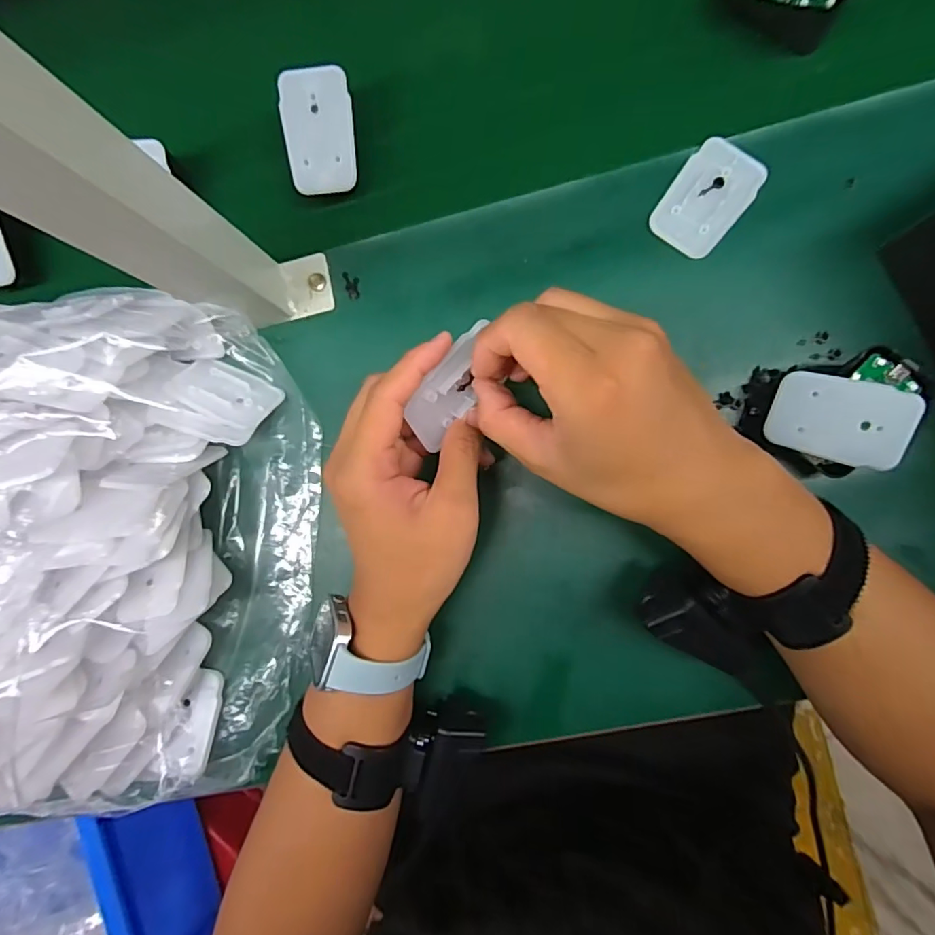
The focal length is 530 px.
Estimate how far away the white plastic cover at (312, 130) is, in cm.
33.1
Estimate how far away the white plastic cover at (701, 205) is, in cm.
32.1
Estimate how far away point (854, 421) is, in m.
0.286
